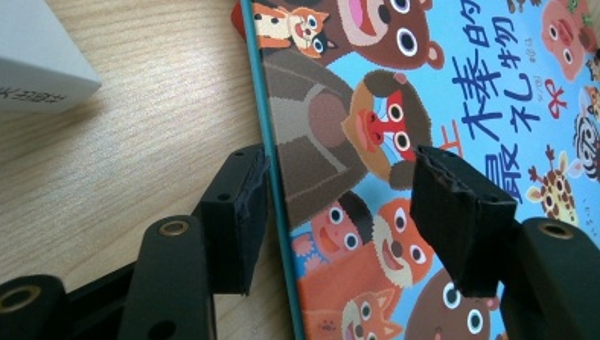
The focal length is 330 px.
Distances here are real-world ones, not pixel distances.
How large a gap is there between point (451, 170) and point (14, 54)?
0.093 m

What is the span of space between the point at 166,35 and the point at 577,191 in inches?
8.51

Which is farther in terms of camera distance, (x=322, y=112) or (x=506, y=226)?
(x=322, y=112)

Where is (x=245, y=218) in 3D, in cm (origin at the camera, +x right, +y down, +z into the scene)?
(-1.1, 1.0, 7.1)

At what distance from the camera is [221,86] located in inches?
4.50

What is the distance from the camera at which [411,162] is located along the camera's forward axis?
0.122 metres

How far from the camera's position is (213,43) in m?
0.115

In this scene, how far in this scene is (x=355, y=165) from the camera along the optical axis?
110 mm

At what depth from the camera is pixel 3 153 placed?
0.279 feet

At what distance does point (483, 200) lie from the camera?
6.5 cm

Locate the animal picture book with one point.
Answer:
(411,98)

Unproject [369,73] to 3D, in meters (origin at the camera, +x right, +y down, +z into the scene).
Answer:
(0.025, -0.035, 0.119)

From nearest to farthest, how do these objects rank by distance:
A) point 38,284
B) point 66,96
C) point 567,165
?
1. point 38,284
2. point 66,96
3. point 567,165

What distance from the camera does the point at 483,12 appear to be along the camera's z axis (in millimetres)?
161

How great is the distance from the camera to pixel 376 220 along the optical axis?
0.110 m

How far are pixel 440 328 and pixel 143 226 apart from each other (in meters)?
0.105

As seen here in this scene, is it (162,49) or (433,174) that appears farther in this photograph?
(162,49)

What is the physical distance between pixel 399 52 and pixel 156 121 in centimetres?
9.3
